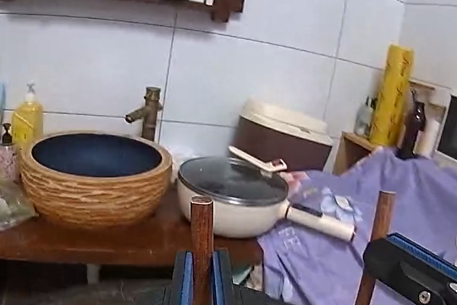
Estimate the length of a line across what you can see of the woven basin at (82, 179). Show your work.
Real size ≈ 35.2 cm
Edge pixels: (21, 180), (171, 180)
Size in the image = 171 - 21 = 150 px
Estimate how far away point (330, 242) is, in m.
0.879
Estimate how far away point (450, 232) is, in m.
0.838
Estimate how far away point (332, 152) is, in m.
1.405
